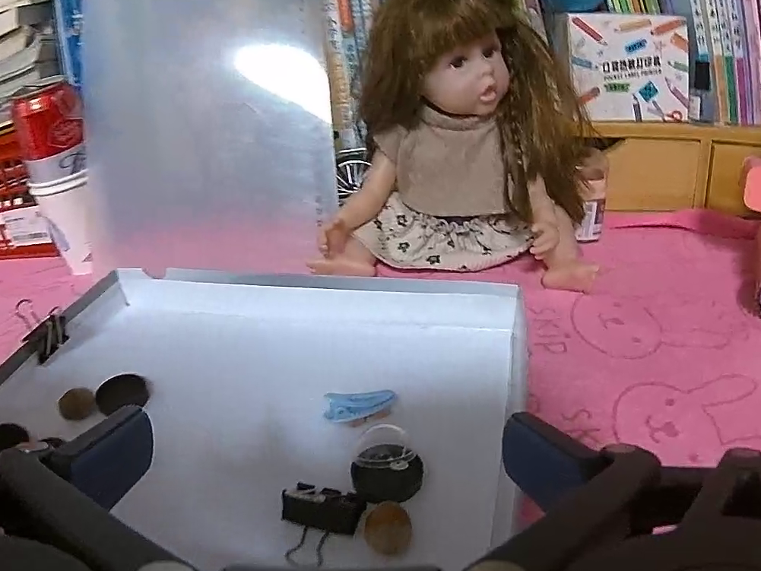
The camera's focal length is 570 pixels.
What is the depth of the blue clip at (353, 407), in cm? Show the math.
Actual span ≈ 3.5 cm
Edge pixels: (326, 409), (392, 405)
Span in the image = √((392 − 326)² + (409 − 405)²) = 66 px
Depth = focal length × actual span ÷ span in the image = 570 × 3.5 ÷ 66 = 30.2 cm
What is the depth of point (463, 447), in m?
0.26
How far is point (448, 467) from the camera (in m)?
0.25
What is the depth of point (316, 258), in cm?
45.2
